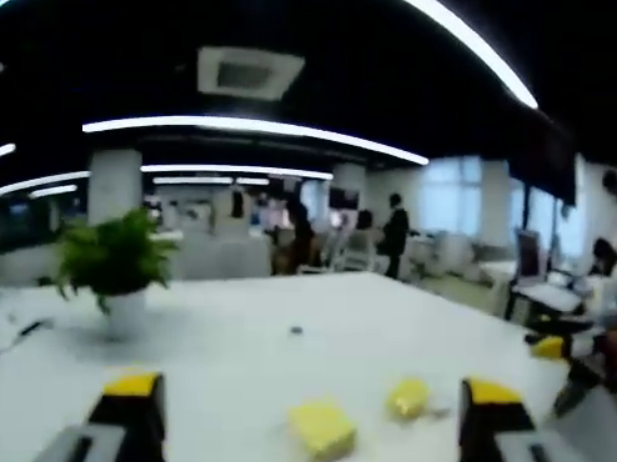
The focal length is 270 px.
Question: Work out which of the surface at (189, 427) and the surface at (435, 274) is closer to the camera.
1) the surface at (189, 427)
2) the surface at (435, 274)
Answer: 1) the surface at (189, 427)

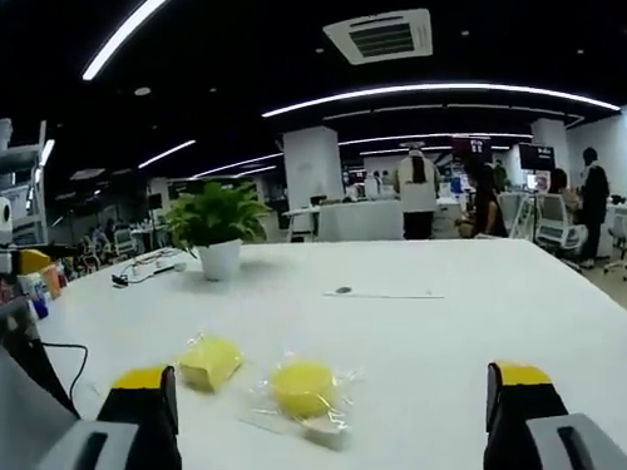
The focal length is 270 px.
Question: Work out which of the surface at (329, 211) and the surface at (485, 209) is closer to the camera.
1) the surface at (485, 209)
2) the surface at (329, 211)
Answer: 2) the surface at (329, 211)

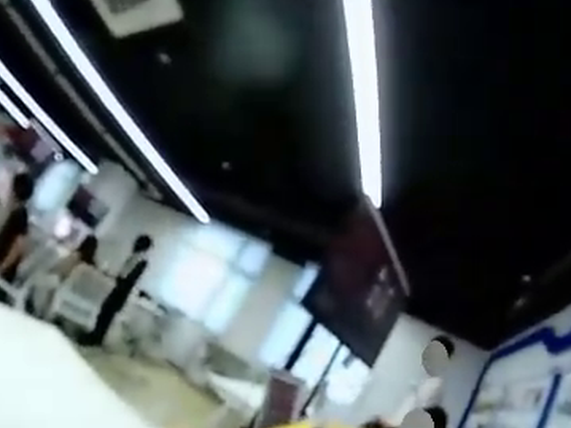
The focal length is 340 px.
Question: Work out which of the surface at (73, 354) and the surface at (256, 319) is closer to the camera.
1) the surface at (73, 354)
2) the surface at (256, 319)
Answer: 1) the surface at (73, 354)

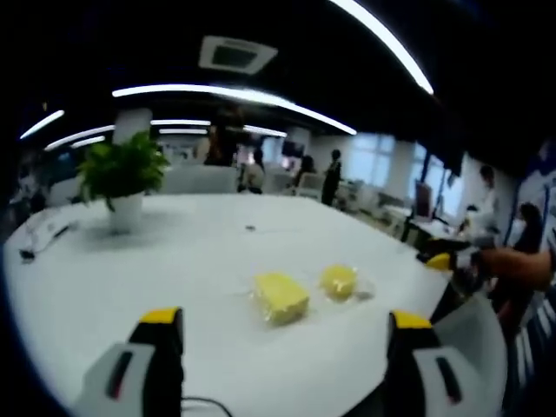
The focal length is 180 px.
Question: Work out which of the surface at (323, 162) and the surface at (276, 89) is closer to the camera.
1) the surface at (276, 89)
2) the surface at (323, 162)
Answer: 1) the surface at (276, 89)

